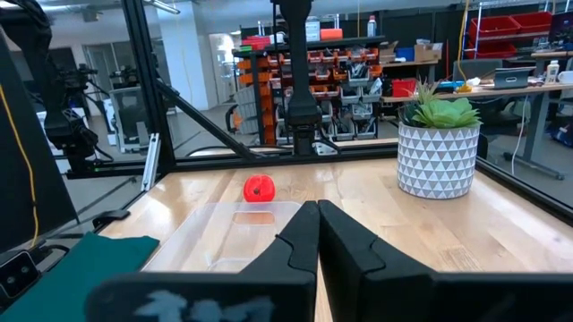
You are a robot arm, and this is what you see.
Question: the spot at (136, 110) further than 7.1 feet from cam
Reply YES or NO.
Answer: YES.

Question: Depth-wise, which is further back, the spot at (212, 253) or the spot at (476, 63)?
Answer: The spot at (476, 63).

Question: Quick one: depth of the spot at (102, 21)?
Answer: 13.8 feet.

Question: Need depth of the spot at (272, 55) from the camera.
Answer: 8.1 feet.

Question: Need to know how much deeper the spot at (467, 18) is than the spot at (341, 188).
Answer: 10.3 feet.

